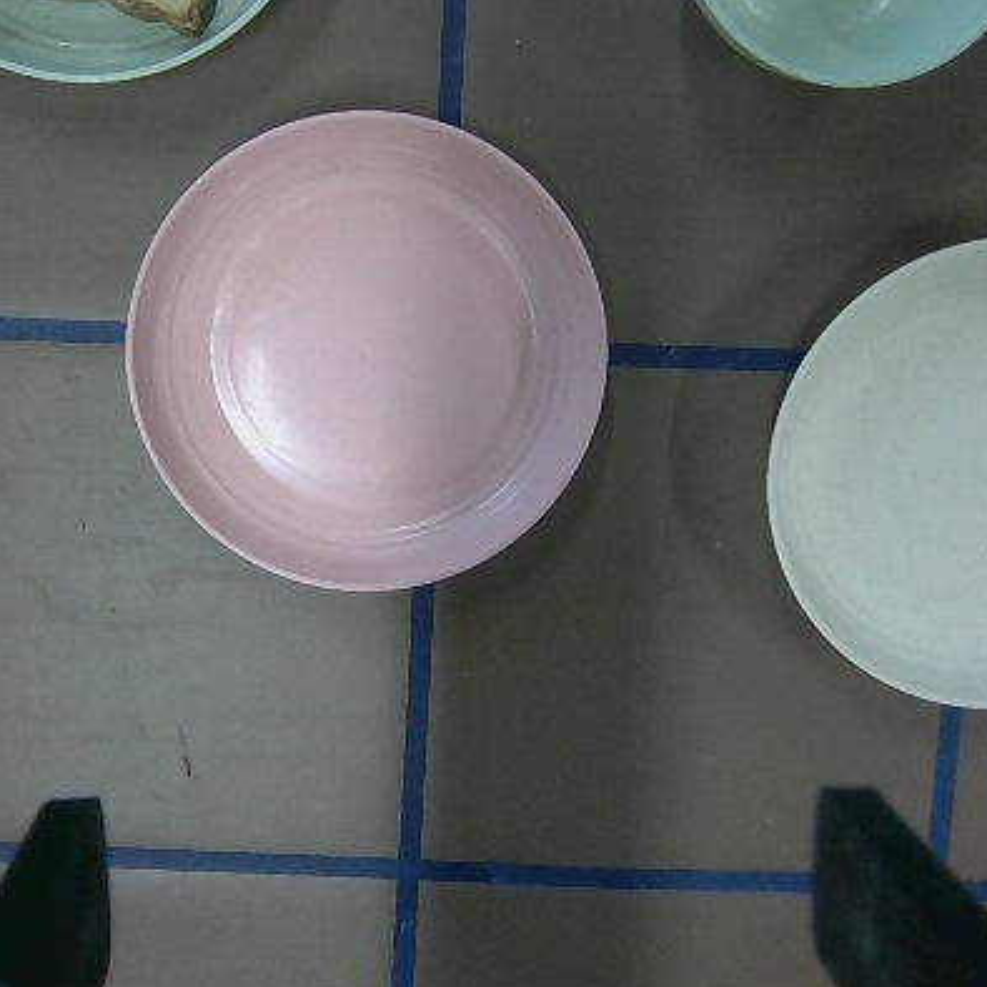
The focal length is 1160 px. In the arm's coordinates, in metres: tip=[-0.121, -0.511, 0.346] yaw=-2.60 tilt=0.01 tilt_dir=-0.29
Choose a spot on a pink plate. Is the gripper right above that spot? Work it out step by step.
Pink plate: pixel (366, 349)
Spot straight below the gripper: (396, 454)
Offset right in the image ≈ -0.012 m
Offset up in the image ≈ 0.047 m
Image right, in the arm's axes = (cos(yaw), sin(yaw)) = (cos(-2.60), sin(-2.60)) = (-0.857, -0.516)
Image up, in the arm's axes = (-sin(yaw), cos(yaw)) = (0.516, -0.857)
Move = offset right × image right + offset up × image up = -0.012 × (-0.857, -0.516) + 0.047 × (0.516, -0.857) = (0.035, -0.034) m
Target = tip + move = (-0.121, -0.511) + (0.035, -0.034) = (-0.086, -0.545) m
Length of the move = √(0.035² + (-0.034)²) = 0.049 m
Lined up (within 0.02 m)? 0.049 ≥ 0.02, so no
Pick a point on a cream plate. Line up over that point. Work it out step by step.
Cream plate: pixel (970, 467)
Spot straight below the gripper: (396, 454)
Offset right in the image ≈ 0.251 m
Offset up in the image ≈ -0.008 m
Image right, in the arm's axes = (cos(yaw), sin(yaw)) = (cos(-2.60), sin(-2.60)) = (-0.857, -0.516)
Image up, in the arm's axes = (-sin(yaw), cos(yaw)) = (0.516, -0.857)
Move = offset right × image right + offset up × image up = 0.251 × (-0.857, -0.516) + (-0.008) × (0.516, -0.857) = (-0.219, -0.123) m
Target = tip + move = (-0.121, -0.511) + (-0.219, -0.123) = (-0.340, -0.634) m
Length of the move = √((-0.219)² + (-0.123)²) = 0.251 m
Lined up before the move (within 0.02 m)? 0.251 ≥ 0.02, so no
